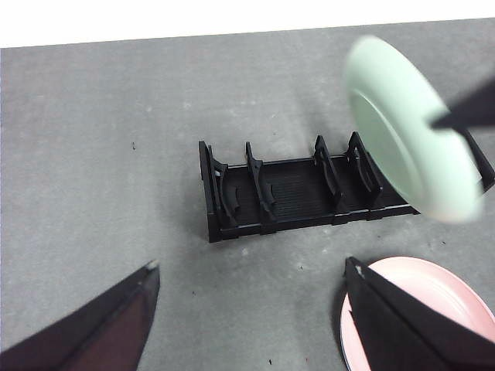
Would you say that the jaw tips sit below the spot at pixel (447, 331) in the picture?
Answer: No.
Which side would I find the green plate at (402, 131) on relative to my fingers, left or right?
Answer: Right.
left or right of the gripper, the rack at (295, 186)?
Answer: Right.
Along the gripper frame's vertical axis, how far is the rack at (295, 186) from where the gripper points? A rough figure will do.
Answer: 5 in down.
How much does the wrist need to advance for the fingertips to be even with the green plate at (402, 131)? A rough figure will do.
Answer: About 6 in.
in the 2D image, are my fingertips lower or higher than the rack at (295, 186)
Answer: Lower.
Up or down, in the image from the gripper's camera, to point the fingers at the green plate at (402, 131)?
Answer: Up.
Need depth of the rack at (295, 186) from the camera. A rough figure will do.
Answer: About 21 in.
